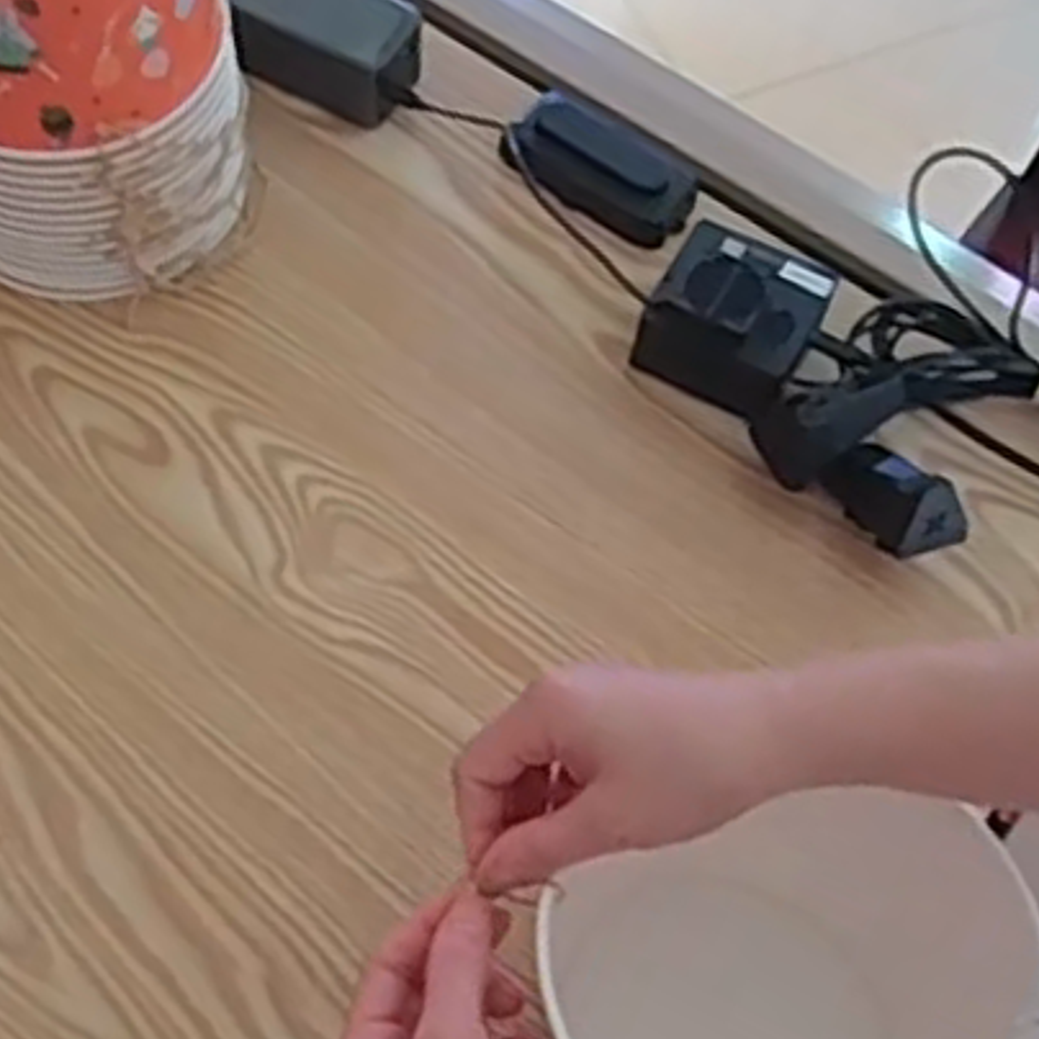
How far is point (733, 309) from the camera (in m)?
0.704
